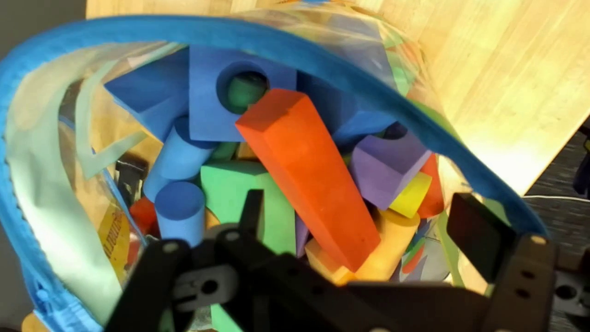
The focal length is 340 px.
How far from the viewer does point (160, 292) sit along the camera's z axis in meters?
0.09

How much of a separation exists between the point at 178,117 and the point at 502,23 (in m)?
0.34

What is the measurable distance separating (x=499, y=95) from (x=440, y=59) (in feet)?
0.26

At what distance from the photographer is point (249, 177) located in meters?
0.25

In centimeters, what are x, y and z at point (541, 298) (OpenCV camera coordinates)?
(6.0, 3.2, 8.2)

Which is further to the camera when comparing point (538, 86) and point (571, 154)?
point (571, 154)

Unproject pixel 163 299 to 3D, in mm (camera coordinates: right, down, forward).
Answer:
(-33, 33, 85)

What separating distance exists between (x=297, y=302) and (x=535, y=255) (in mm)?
79

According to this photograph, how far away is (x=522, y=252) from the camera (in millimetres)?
106

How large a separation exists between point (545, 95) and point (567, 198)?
49.80 inches

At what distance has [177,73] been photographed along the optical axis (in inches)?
10.09

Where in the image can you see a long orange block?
(308,171)

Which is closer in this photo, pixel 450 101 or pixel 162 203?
pixel 162 203

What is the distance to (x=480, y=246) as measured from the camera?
0.13 metres

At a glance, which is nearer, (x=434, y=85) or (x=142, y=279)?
(x=142, y=279)

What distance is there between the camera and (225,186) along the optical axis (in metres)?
0.27

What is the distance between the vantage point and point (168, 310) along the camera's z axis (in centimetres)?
8.5

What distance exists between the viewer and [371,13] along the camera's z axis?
14.61 inches
